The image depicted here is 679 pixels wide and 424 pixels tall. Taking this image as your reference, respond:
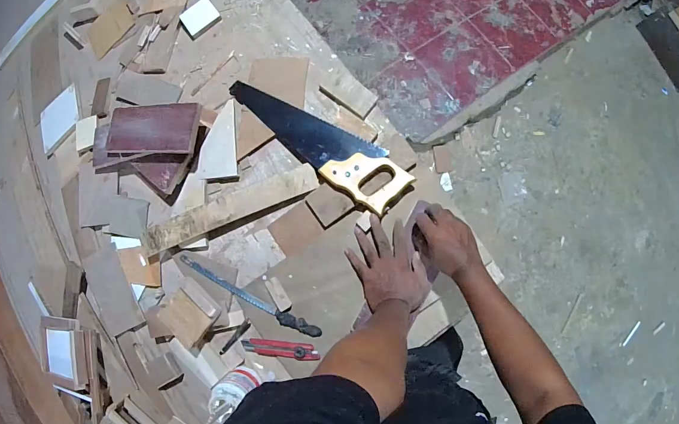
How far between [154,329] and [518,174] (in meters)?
1.369

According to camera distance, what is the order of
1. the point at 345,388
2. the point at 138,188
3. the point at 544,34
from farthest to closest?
the point at 544,34, the point at 138,188, the point at 345,388

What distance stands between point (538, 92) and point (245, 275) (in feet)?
4.592

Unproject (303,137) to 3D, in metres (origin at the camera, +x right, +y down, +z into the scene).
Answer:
(-0.070, -0.140, 0.691)

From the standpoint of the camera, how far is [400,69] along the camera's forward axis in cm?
131.8

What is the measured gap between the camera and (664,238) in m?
1.307

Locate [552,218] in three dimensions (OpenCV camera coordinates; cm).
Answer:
(87.6, 2.4, 134.8)

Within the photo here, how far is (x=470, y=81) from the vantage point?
1.269 metres

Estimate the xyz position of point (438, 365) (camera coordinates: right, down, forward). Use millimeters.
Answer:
(180, 291, 635)

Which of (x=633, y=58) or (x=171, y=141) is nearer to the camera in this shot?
(x=171, y=141)

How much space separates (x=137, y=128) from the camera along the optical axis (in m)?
0.661

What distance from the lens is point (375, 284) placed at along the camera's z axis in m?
0.638

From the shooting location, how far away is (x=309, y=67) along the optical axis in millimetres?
724

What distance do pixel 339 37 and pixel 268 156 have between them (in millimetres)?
886

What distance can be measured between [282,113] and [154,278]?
0.432m

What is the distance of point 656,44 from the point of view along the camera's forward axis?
126.2 centimetres

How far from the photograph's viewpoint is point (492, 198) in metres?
1.386

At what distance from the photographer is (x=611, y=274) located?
1319 mm

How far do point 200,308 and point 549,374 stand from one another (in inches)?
23.01

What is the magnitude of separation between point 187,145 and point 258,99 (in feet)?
0.581

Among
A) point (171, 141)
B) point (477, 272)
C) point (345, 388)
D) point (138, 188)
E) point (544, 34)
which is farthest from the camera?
point (544, 34)

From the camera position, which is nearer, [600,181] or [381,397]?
[381,397]

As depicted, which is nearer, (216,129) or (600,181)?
(216,129)
